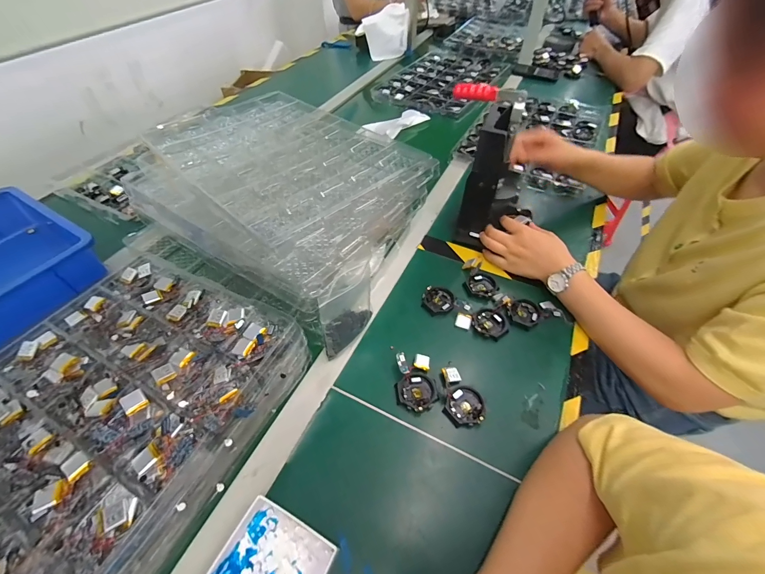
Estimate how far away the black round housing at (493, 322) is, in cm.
51.2
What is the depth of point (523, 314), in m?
0.523
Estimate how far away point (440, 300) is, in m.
0.533
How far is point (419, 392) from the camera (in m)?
0.440
